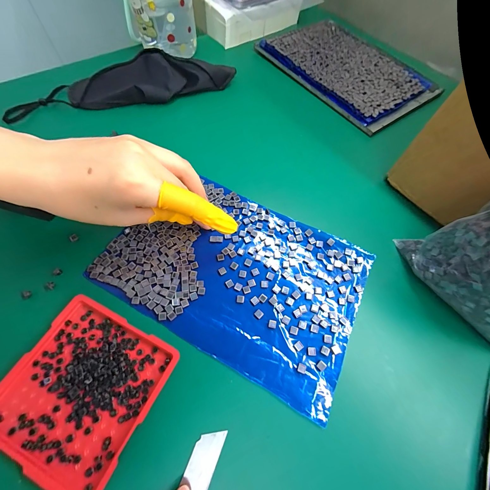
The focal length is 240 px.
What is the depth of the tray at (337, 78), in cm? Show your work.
Opposite edges: (254, 46), (442, 91)
Physical size ≈ 30.1 cm
Apparent size = sqrt((442 - 254)^2 + (91 - 46)^2) = 193 px
Distance = focal length * physical size / apparent size = 240 * 30.1 / 193 = 37.4 cm
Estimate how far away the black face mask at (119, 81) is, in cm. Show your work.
Opposite edges: (7, 110), (231, 80)
Physical size ≈ 29.5 cm
Apparent size = sqrt((231 - 7)^2 + (110 - 80)^2) = 226 px
Distance = focal length * physical size / apparent size = 240 * 29.5 / 226 = 31.3 cm
